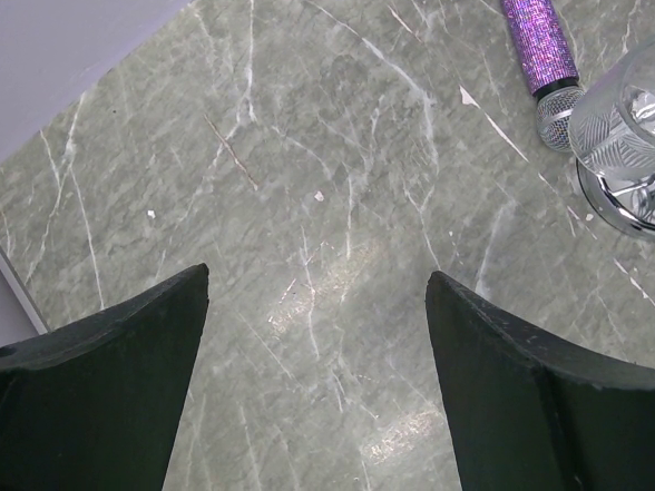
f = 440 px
> my fingertips and the purple sparkly mic, less than 40in apart?
Yes
